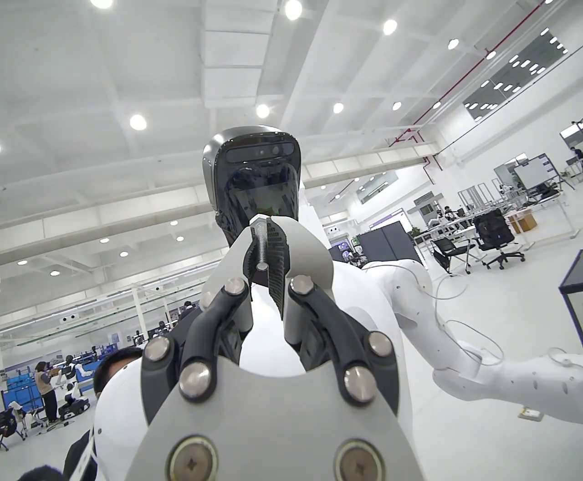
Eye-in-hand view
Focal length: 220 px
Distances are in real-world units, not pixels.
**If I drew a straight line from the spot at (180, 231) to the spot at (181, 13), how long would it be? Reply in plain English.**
The distance separating the spot at (180, 231) and the spot at (181, 13) is roughly 4.14 m.

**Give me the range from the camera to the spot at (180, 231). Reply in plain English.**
The estimated depth of the spot at (180, 231) from the camera is 5.37 m.

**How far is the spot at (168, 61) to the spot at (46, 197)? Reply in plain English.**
The direct distance between the spot at (168, 61) and the spot at (46, 197) works out to 3.14 m.

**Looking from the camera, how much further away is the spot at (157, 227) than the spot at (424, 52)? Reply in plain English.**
Measured from the camera, the spot at (157, 227) sits behind the spot at (424, 52) by 1.36 m.

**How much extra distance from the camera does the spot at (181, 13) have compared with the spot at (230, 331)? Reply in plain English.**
The depth offset of the spot at (181, 13) relative to the spot at (230, 331) is 2.20 m.

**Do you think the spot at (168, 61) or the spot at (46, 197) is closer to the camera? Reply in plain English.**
Of the spot at (168, 61) and the spot at (46, 197), the one in front from the camera's view is the spot at (168, 61).

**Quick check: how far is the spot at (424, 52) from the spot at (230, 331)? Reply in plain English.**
As the crow flies, the spot at (424, 52) to the spot at (230, 331) is 5.47 m.

